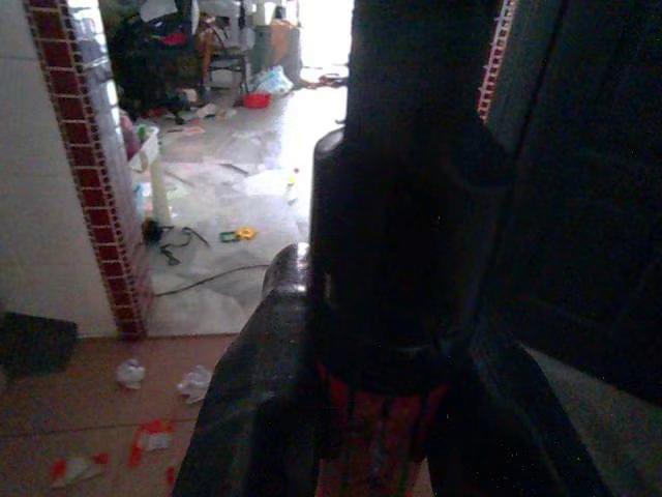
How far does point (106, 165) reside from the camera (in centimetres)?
87.2

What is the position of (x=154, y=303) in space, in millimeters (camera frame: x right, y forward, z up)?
(-538, 1276, -173)

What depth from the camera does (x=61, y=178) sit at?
0.87 meters

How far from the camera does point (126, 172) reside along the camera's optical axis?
1.02 m

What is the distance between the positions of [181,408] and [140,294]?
0.32 meters

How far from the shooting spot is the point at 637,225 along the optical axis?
0.90 metres

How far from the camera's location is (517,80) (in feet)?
2.96

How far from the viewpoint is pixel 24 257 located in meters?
0.97

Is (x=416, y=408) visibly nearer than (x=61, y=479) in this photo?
Yes

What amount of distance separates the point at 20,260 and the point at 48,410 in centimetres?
34.9

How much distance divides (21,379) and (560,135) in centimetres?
136.8

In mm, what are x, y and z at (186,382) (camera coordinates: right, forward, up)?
(-353, 1021, -330)

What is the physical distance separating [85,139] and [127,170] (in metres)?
0.20

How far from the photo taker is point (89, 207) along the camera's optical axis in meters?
0.91

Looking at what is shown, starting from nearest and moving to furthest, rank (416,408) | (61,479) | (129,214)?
(416,408)
(61,479)
(129,214)

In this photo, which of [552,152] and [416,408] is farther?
[552,152]

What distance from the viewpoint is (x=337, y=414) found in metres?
0.07

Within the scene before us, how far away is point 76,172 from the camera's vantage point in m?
0.87

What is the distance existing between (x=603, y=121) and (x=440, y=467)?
3.319ft

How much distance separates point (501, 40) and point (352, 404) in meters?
1.00

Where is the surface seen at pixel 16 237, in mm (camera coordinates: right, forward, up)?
(-707, 942, 20)

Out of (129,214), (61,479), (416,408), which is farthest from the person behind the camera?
(129,214)
